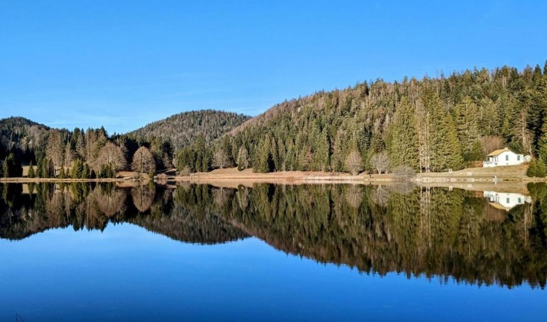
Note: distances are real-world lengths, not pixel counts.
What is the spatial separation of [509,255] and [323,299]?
843cm

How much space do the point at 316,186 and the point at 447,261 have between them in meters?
55.0

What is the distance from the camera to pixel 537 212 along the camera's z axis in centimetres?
2738

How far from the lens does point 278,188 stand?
67.3 metres

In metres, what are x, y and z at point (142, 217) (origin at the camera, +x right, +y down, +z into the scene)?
(-9.41, 4.08, 32.12)

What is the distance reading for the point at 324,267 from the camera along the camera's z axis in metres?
15.5

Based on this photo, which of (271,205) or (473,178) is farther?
(473,178)

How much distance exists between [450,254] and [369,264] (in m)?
3.26

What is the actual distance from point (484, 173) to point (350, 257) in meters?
63.7

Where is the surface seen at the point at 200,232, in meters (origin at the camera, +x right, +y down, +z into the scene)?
(-4.06, 3.96, 24.95)

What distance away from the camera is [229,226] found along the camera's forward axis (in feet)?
87.5

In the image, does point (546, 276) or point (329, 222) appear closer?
point (546, 276)

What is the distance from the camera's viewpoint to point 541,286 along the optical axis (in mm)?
12438

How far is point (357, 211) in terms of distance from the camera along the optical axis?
30350mm

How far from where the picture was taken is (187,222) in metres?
29.1

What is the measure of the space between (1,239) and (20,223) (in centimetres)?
624

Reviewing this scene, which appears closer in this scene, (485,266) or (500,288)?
(500,288)

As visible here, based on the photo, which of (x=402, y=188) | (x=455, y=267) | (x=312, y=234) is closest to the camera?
(x=455, y=267)

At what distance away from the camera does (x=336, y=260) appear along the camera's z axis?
16.4m

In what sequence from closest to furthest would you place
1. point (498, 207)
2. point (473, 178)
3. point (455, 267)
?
1. point (455, 267)
2. point (498, 207)
3. point (473, 178)

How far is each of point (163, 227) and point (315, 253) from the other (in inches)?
507

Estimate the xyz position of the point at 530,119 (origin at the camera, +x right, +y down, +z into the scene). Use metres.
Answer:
(45.80, -7.38, 80.00)

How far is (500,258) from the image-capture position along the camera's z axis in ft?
51.2
